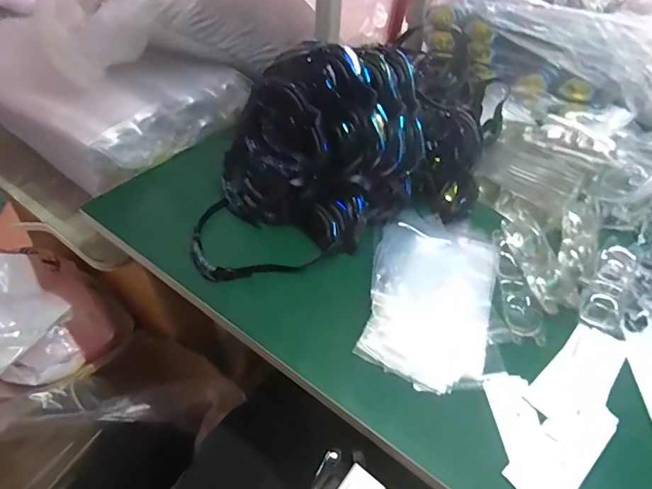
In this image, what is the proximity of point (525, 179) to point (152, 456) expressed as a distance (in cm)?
89.0

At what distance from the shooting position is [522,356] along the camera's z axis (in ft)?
1.631

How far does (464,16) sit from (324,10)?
31.0 centimetres

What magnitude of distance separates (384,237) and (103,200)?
409 mm

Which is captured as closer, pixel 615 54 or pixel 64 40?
pixel 64 40

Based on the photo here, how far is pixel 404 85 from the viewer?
0.573 meters

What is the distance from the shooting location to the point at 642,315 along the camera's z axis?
0.543 metres

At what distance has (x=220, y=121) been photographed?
0.803 meters

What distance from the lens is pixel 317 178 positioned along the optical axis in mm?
614

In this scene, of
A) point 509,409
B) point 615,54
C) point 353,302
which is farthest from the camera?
point 615,54

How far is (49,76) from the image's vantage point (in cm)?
70.1

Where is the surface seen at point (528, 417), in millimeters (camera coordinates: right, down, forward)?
(199, 171, 457)

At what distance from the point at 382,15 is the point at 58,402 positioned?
1032 millimetres

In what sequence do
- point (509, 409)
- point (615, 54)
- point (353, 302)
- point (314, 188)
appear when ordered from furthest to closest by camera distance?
1. point (615, 54)
2. point (314, 188)
3. point (353, 302)
4. point (509, 409)

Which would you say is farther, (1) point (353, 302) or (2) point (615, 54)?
(2) point (615, 54)

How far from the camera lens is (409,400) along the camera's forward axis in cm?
46.9

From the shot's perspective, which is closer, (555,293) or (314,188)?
(555,293)

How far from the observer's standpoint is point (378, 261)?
1.883 feet

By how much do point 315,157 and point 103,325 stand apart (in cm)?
60.7

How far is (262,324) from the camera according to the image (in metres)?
0.545

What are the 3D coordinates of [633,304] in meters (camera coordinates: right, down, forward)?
(0.366, 0.071, 0.553)

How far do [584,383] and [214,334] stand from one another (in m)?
0.652

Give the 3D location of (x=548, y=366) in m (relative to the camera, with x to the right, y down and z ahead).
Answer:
(0.237, 0.130, 0.495)
